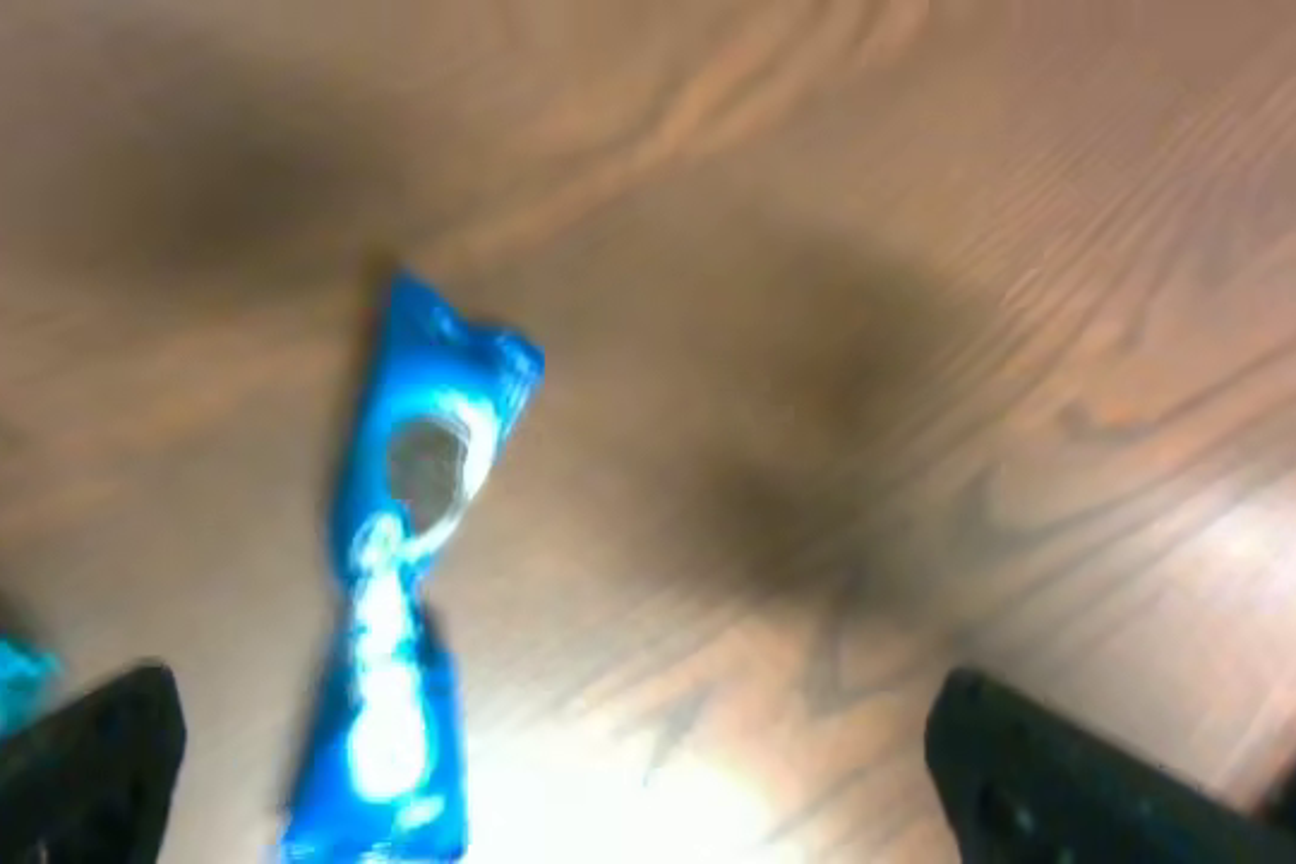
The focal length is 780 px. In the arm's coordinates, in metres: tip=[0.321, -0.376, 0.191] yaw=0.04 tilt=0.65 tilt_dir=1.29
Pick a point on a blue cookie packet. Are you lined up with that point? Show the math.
Blue cookie packet: at (406, 601)
Where the gripper would land if lowered straight down: (420, 609)
Offset right in the image ≈ -0.007 m
Offset up in the image ≈ 0.004 m
Image right, in the arm's axes = (cos(yaw), sin(yaw)) = (cos(0.04), sin(0.04)) = (0.999, 0.040)
Image up, in the arm's axes = (-sin(yaw), cos(yaw)) = (-0.040, 0.999)
Move = offset right * image right + offset up * image up = -0.007 * (0.999, 0.040) + 0.004 * (-0.040, 0.999) = (-0.007, 0.004) m
New position = tip + move = (0.321, -0.376) + (-0.007, 0.004) = (0.314, -0.372) m
Length of the move = sqrt((-0.007)^2 + 0.004^2) = 0.008 m
Lined up (within 0.02 m)? 0.008 < 0.02, so yes
